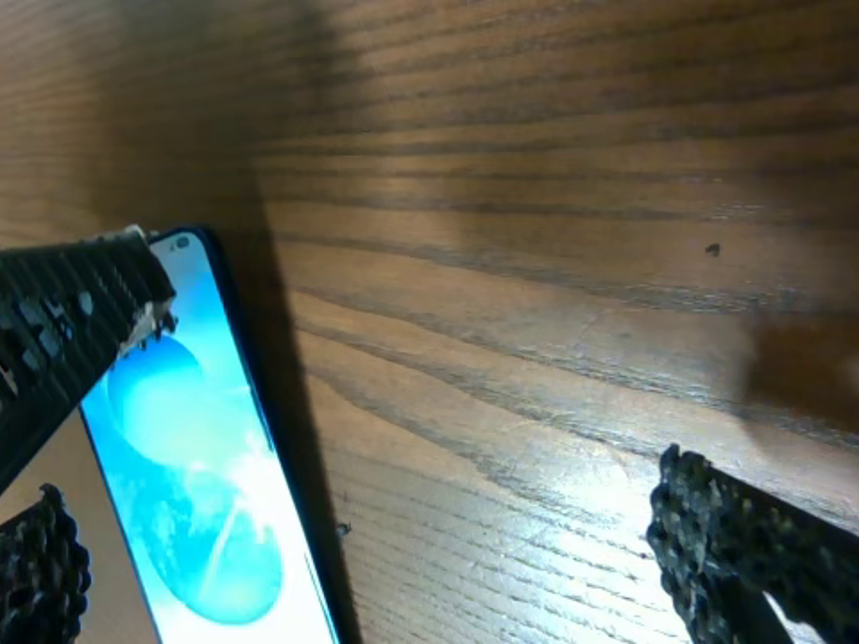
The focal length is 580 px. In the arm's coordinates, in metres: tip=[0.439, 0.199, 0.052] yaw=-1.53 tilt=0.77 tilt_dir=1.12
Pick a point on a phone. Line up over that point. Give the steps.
Phone: at (170, 408)
Where the gripper would land: (508, 447)
Offset right in the picture ≈ -0.100 m
Offset up in the picture ≈ -0.003 m
Picture right, in the arm's axes = (cos(yaw), sin(yaw)) = (cos(-1.53), sin(-1.53)) = (0.041, -0.999)
Picture up, in the arm's axes = (-sin(yaw), cos(yaw)) = (0.999, 0.041)
Move = offset right × picture right + offset up × picture up = -0.100 × (0.041, -0.999) + (-0.003) × (0.999, 0.041) = (-0.007, 0.100) m
Target = tip + move = (0.439, 0.199) + (-0.007, 0.100) = (0.432, 0.299) m
Length of the move = √((-0.007)² + 0.100²) = 0.100 m
Lined up already (within 0.02 m)? 0.100 ≥ 0.02, so no
